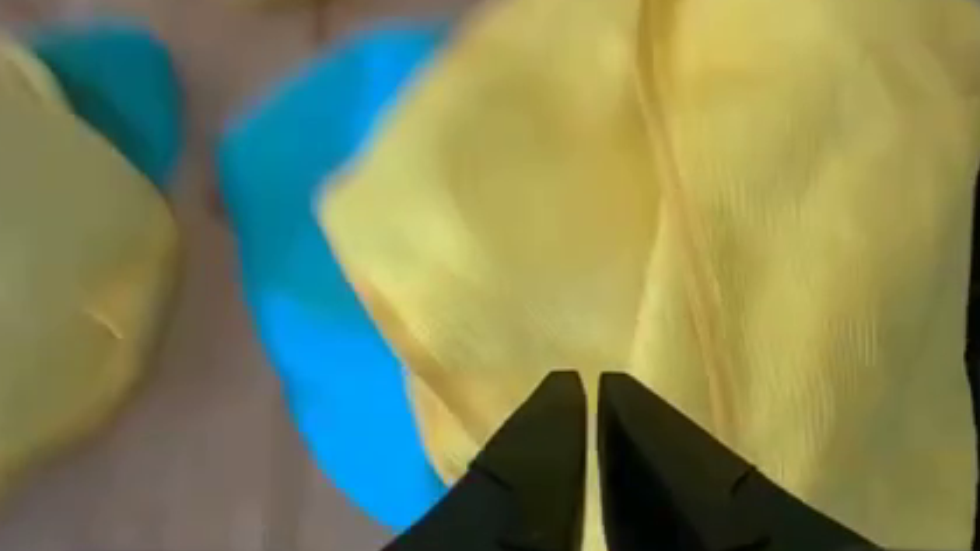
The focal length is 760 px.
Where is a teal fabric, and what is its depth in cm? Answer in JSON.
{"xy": [106, 59], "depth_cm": 25.6}
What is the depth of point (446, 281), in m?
0.185
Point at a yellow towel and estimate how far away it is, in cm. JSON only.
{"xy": [654, 194], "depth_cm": 19.0}
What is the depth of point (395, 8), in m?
0.282
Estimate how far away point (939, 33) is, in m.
0.181
